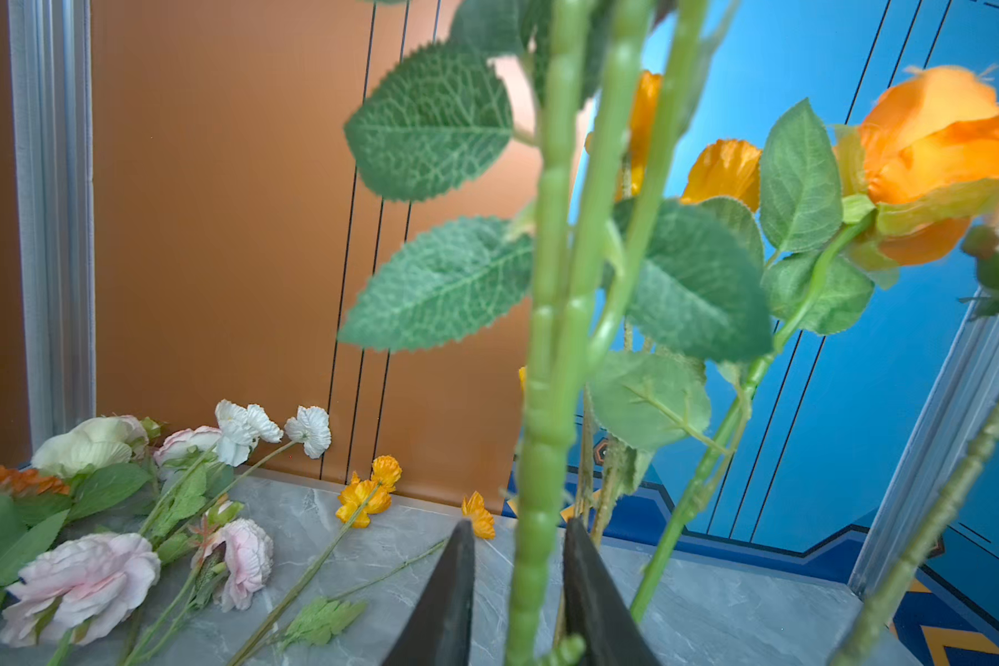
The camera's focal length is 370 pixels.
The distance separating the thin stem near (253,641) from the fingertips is thirty-eight centimetres.
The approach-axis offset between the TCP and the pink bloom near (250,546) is seventeen centimetres.
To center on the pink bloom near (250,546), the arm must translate left.
